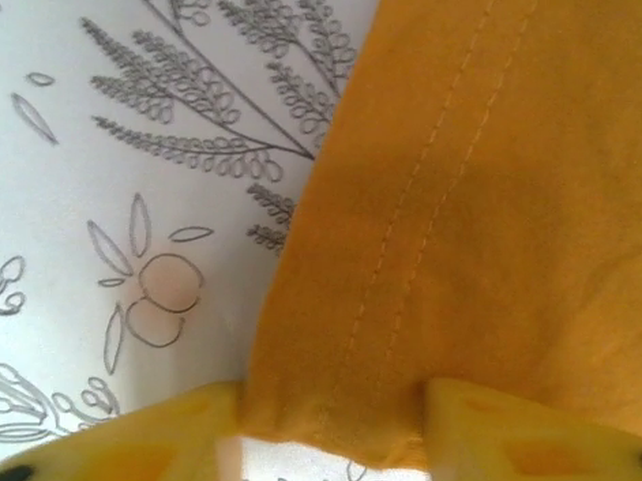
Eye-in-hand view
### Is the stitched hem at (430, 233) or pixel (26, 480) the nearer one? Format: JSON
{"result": "pixel (26, 480)"}

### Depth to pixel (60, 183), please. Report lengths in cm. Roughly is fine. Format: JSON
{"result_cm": 8}

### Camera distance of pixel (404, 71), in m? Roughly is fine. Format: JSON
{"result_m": 0.08}

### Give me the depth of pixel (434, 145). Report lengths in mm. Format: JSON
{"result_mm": 82}

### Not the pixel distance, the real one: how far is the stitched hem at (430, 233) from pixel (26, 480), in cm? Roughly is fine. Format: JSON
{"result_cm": 6}

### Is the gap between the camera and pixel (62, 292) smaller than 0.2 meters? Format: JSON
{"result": true}

